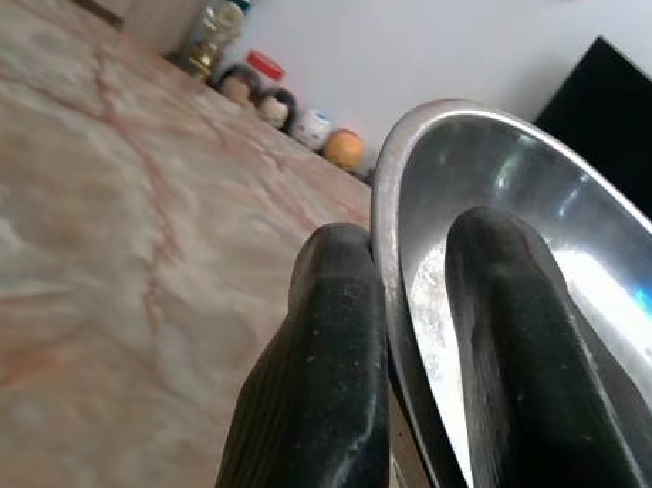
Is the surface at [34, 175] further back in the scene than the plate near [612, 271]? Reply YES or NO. YES
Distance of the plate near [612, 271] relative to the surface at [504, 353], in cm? 16.7 centimeters
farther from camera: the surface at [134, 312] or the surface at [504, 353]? the surface at [134, 312]
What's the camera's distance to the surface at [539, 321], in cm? 6.6 centimeters
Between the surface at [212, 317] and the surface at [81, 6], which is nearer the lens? the surface at [212, 317]
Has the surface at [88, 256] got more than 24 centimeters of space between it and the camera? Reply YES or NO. YES
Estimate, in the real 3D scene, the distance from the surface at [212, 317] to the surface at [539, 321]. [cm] 33.2 centimeters
